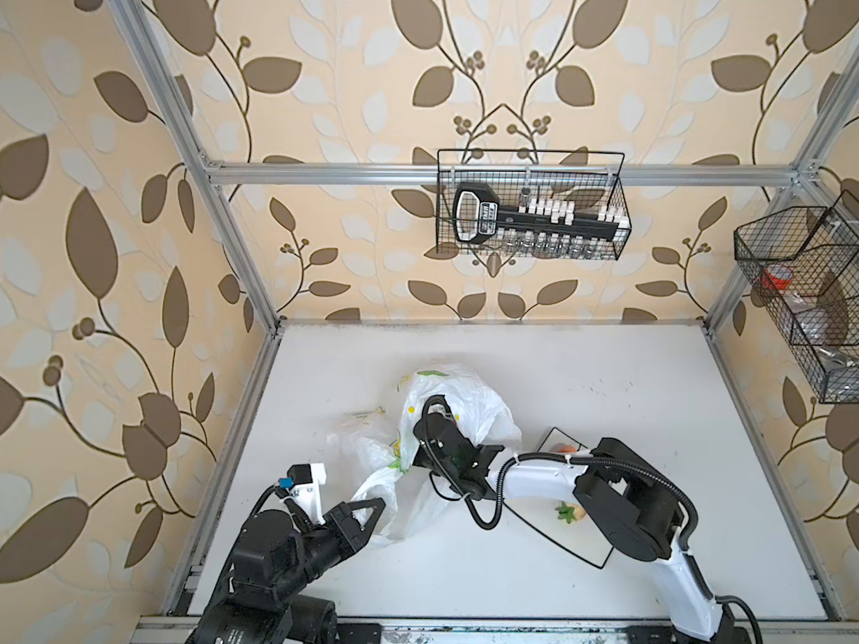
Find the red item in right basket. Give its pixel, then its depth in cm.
(776, 282), 90.6 cm
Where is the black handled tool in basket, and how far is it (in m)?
(478, 216), 0.859 m
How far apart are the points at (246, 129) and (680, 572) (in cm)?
104.0
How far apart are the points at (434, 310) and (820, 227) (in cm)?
83.8
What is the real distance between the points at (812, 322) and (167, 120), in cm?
121.4
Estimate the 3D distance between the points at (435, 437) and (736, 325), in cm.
90.6
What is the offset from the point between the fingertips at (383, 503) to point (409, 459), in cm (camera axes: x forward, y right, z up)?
5.9, 3.2, 5.6
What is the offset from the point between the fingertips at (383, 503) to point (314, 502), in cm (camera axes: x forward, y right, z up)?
-7.0, -8.2, 2.2
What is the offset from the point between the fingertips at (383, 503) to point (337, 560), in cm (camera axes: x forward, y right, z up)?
-9.0, -4.5, -5.0
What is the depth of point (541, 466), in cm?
62.6
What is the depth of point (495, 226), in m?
0.876
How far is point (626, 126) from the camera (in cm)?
87.7
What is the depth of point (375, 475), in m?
0.691
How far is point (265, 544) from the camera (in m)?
0.502
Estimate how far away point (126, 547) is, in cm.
75.7
